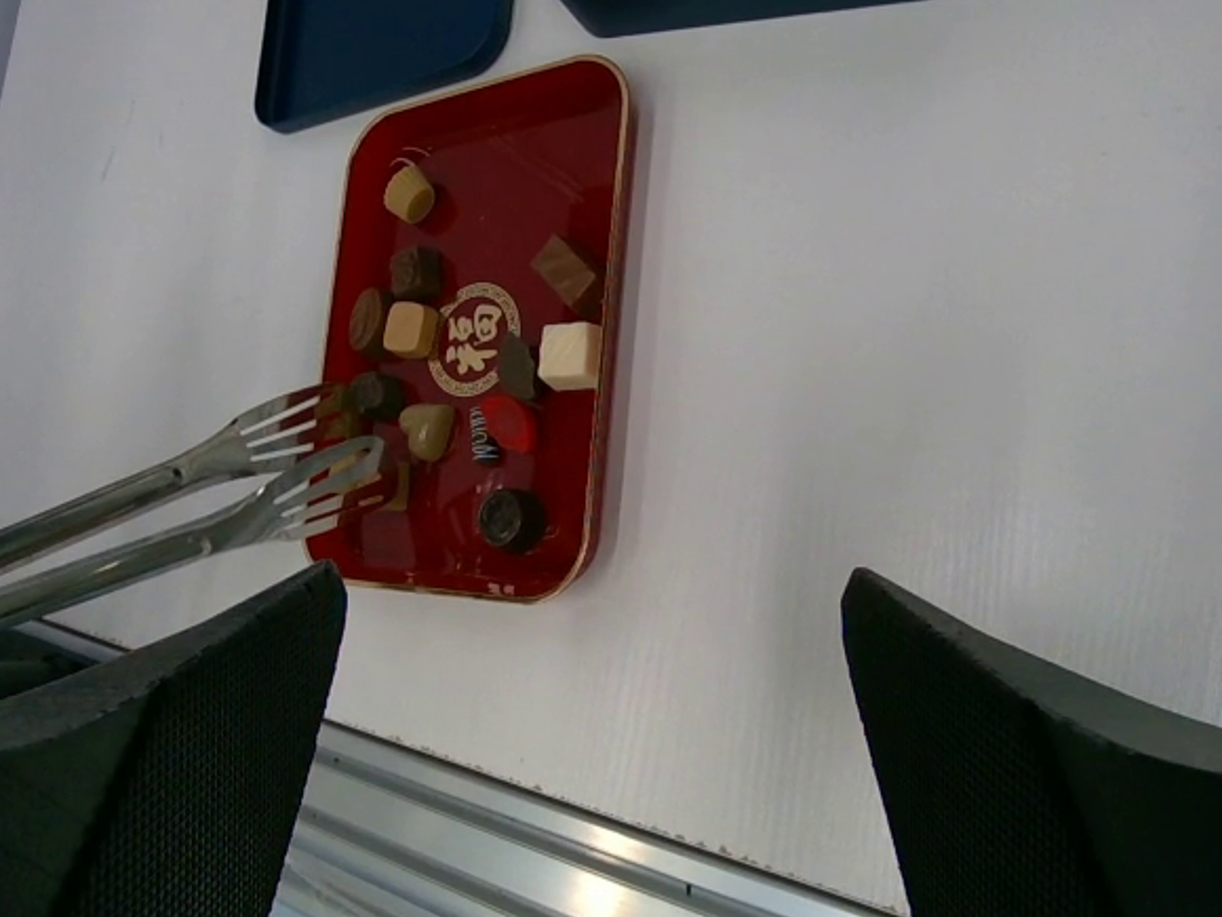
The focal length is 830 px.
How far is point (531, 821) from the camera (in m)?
0.343
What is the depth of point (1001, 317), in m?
0.277
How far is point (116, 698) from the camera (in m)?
0.085
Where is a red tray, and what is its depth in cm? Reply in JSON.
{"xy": [525, 154], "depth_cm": 39.2}
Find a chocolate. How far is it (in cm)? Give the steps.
Position in the image: (510, 519)
Opposite edges: (479, 521), (544, 521)
Apparent size = 544 − 479 = 65 px
Actual size ≈ 2.9 cm
Depth = focal length × actual size / apparent size = 830 × 2.9 / 65 = 37.0 cm
